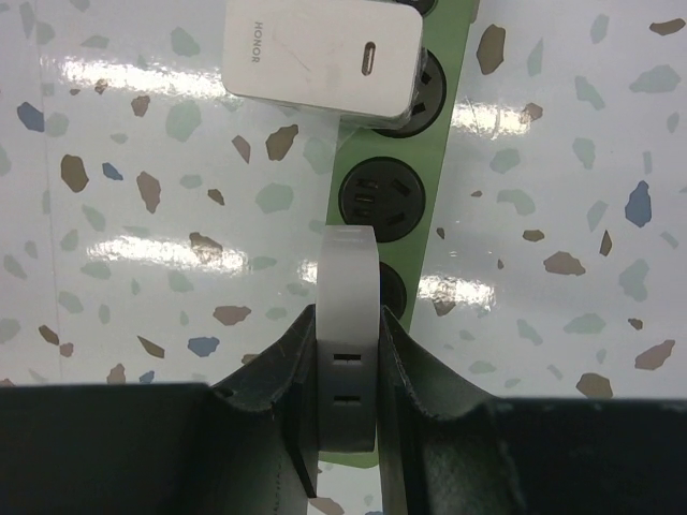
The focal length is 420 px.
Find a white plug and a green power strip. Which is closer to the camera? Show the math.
White plug: pixel (345, 56), depth ≈ 11.5 cm
Green power strip: pixel (447, 21), depth ≈ 15.3 cm
Compare the depths: 11.5 < 15.3
Closer to the camera: white plug
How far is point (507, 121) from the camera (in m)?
0.20
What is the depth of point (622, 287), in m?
0.21
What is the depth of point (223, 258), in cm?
22.3
